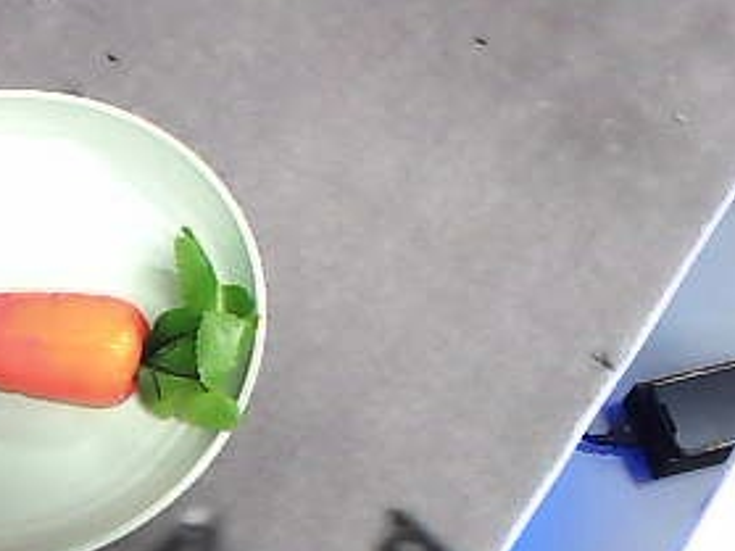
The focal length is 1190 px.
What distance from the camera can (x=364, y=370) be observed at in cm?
46.5

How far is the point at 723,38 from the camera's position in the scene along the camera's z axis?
21.93 inches

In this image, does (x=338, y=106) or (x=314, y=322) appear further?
(x=338, y=106)

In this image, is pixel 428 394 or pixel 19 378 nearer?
pixel 19 378

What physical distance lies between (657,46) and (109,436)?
11.86 inches

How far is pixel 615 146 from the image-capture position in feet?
1.720

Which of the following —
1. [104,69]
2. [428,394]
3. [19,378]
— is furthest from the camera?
[104,69]

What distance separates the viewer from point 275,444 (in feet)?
1.468

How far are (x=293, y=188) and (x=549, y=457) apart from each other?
152mm

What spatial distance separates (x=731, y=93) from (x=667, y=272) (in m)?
0.099

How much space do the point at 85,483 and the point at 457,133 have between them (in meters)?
0.217

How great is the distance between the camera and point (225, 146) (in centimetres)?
50.8

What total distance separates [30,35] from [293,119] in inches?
4.90

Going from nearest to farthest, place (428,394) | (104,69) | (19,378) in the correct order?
(19,378)
(428,394)
(104,69)

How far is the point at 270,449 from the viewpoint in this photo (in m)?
0.446

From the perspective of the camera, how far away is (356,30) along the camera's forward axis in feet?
1.779

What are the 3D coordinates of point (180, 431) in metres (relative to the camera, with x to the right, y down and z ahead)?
(-0.069, 0.057, 0.434)

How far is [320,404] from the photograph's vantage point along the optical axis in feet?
1.498

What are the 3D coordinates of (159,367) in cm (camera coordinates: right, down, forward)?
(-7.7, 3.4, 43.5)

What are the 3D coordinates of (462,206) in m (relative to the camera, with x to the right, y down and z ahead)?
(0.039, -0.029, 0.503)

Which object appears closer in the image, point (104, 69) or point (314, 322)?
point (314, 322)

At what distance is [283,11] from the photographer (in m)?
0.544
